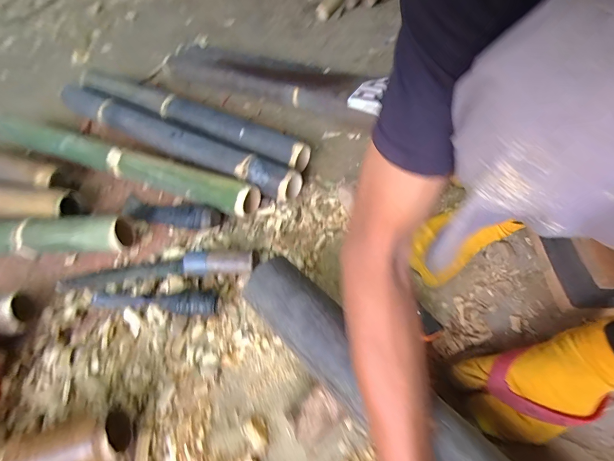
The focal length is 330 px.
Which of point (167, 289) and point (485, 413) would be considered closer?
point (485, 413)

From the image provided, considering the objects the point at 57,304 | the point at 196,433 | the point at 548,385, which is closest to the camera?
the point at 548,385

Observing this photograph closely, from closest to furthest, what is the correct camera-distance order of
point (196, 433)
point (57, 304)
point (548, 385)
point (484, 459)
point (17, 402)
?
point (484, 459) → point (548, 385) → point (196, 433) → point (17, 402) → point (57, 304)

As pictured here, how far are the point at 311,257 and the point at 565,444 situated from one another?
375 millimetres

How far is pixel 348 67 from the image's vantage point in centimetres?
79.1

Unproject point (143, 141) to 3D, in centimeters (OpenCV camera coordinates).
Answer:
(-32.5, -17.8, 64.5)

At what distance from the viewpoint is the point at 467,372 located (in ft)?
1.260

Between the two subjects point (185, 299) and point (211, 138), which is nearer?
point (185, 299)

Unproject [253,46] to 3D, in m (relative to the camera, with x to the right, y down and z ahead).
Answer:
(-0.145, -0.502, 0.875)

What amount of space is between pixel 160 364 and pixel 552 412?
46.6 centimetres

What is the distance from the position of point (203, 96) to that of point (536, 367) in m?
0.817

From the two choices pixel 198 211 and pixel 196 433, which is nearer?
pixel 196 433

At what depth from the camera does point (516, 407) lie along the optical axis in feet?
1.185

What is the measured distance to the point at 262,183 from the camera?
0.547 m

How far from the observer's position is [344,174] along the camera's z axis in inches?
23.91

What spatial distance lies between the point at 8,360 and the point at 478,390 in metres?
0.625

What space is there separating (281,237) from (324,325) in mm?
210

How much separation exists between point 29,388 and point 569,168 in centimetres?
61.0

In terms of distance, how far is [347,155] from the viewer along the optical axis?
0.637m

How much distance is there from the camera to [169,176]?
56.6 centimetres

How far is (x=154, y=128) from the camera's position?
65.7 centimetres

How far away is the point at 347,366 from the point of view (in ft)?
1.073

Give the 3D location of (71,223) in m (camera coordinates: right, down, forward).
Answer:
(-0.368, -0.011, 0.509)
